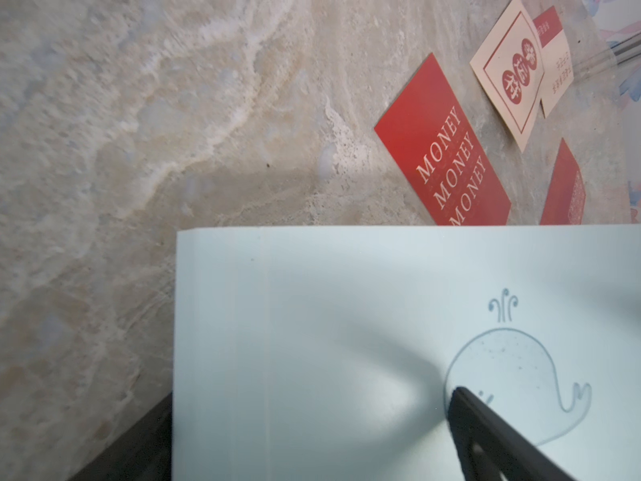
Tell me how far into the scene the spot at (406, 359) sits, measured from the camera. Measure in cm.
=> 8.9
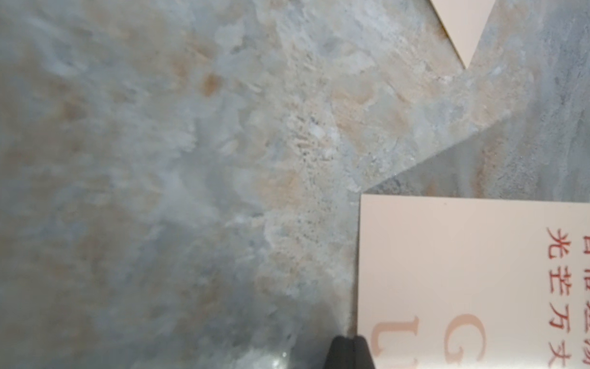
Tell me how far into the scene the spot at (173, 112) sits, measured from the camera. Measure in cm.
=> 7.5
